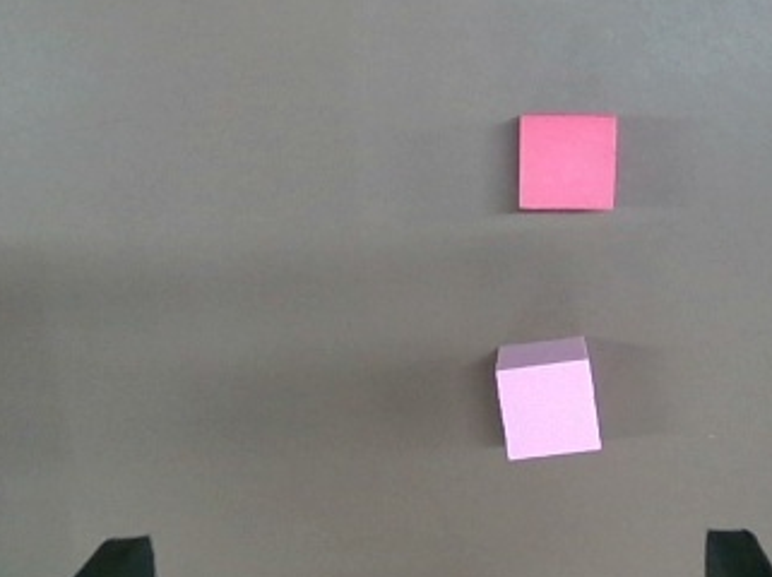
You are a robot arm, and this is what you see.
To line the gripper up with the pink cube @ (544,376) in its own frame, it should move 1.8 in right and 3.7 in down.
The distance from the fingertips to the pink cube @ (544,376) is 17.1 in.
